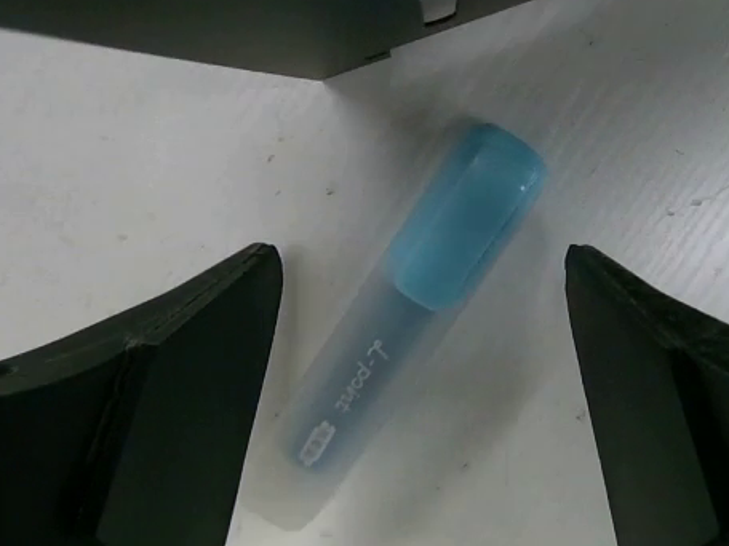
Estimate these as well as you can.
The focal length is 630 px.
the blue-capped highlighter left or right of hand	right
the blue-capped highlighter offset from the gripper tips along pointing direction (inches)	0.4
